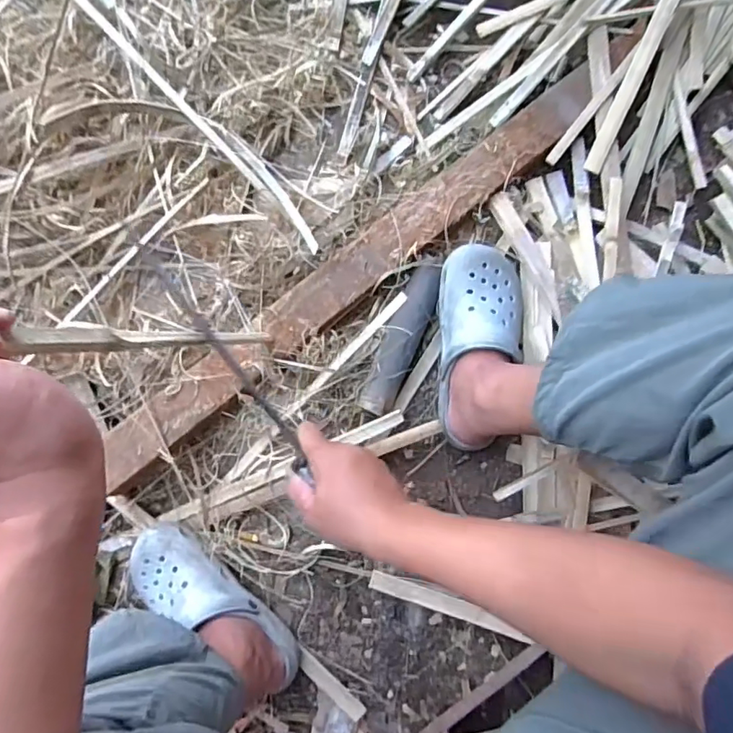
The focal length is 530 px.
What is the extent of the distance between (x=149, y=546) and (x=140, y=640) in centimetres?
17.6

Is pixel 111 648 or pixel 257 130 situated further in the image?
pixel 257 130

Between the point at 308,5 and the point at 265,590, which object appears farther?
the point at 308,5

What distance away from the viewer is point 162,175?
71.9cm

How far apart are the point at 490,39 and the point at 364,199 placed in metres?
0.336

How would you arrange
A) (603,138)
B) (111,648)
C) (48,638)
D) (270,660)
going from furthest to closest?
(603,138) > (270,660) > (111,648) > (48,638)

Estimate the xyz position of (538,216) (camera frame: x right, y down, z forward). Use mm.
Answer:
(245, -215, 753)

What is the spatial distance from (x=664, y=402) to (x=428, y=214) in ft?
1.425

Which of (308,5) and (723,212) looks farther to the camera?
(308,5)

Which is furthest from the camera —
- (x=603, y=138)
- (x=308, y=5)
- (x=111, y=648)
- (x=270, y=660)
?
(x=308, y=5)

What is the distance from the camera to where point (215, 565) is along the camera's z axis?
0.711 meters

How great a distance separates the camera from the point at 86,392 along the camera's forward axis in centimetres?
75.7

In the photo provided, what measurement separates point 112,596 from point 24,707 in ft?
1.979

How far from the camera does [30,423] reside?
8.82 inches

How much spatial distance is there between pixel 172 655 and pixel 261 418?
29.2 cm

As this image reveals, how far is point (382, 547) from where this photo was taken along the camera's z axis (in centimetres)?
42.6

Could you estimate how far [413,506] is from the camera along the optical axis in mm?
434

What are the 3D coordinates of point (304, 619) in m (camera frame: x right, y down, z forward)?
(-0.087, 0.351, 0.734)

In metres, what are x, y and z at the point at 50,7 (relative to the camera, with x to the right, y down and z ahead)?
(-0.425, -0.483, 0.709)

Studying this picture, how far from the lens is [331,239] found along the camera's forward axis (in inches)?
29.41

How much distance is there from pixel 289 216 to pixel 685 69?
61.1 centimetres

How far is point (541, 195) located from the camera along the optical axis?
0.750 metres

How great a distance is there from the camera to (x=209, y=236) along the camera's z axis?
29.65 inches
